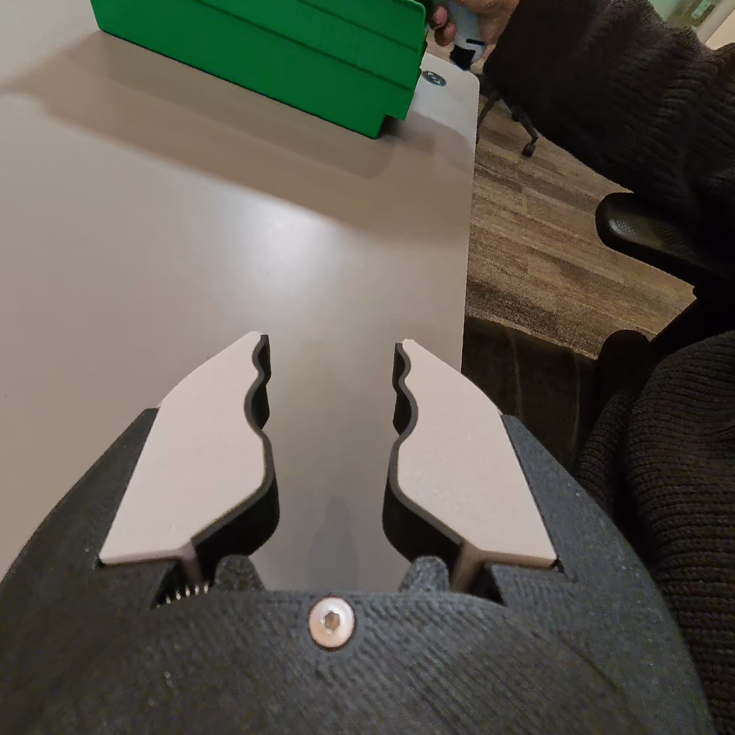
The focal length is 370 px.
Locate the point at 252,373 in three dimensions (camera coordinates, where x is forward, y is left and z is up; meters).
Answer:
(0.103, 0.033, -0.002)

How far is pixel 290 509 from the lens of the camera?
168 mm

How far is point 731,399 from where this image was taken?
0.819 ft

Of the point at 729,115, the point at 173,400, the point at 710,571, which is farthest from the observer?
the point at 729,115

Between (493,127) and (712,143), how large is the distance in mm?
2335

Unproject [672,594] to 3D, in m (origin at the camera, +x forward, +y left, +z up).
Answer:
(0.199, -0.150, -0.113)

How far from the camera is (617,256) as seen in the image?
1.896 meters

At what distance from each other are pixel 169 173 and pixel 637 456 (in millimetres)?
365

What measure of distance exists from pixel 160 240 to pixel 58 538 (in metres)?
0.208

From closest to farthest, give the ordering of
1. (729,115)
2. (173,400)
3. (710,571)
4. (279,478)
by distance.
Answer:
(173,400) → (279,478) → (710,571) → (729,115)

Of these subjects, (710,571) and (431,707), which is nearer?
(431,707)

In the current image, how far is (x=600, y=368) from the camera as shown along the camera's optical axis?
0.366 m

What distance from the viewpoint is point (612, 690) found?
0.154ft

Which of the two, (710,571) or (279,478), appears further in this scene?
(710,571)

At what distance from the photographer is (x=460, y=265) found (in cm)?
30.2

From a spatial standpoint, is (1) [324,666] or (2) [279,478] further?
(2) [279,478]

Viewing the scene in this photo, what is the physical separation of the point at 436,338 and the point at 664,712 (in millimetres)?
214

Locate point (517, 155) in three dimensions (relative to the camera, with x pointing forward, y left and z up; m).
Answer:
(2.145, -0.811, 1.173)

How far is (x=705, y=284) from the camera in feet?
1.094

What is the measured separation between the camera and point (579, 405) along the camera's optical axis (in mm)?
337

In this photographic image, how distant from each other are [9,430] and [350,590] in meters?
0.160

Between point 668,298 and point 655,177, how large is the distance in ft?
6.102

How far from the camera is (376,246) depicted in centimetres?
28.3
